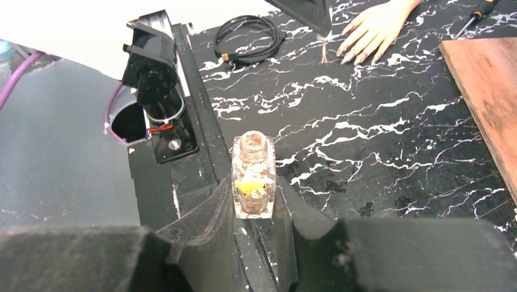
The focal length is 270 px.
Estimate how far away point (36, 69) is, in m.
0.567
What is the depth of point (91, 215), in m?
0.377
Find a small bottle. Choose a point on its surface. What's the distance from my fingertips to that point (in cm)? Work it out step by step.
Where the fingertips would meet: pixel (244, 180), depth: about 14.9 cm
Small bottle: pixel (253, 161), depth: about 12.0 cm
Forward = object depth - fingertip depth = 12.0 - 14.9 = -2.9 cm
Right of the fingertips: about 0.6 cm
Down from the fingertips: about -1.2 cm
Distance = sqrt(forward^2 + right^2 + down^2) = sqrt((-2.9)^2 + 0.6^2 + (-1.2)^2) = 3.2 cm
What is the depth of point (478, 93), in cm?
42.1
